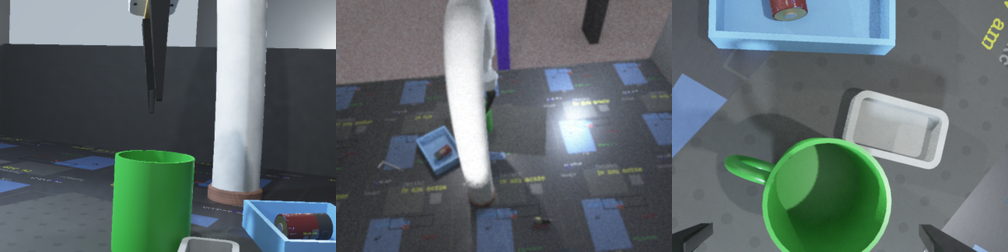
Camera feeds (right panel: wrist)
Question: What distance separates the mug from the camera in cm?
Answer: 31.6 centimetres

